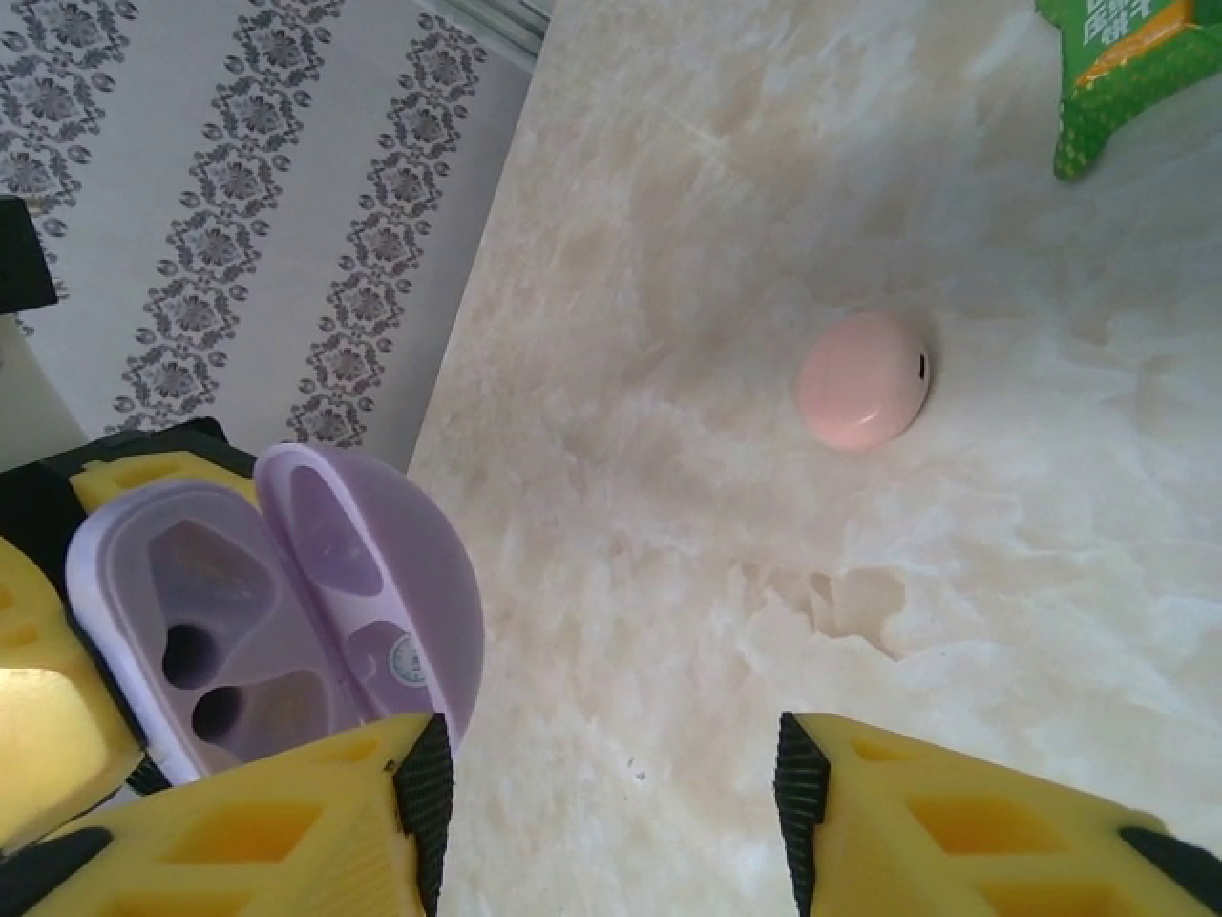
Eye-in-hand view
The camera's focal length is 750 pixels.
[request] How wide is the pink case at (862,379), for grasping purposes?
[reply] 47 millimeters
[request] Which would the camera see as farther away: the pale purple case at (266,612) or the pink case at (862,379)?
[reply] the pink case
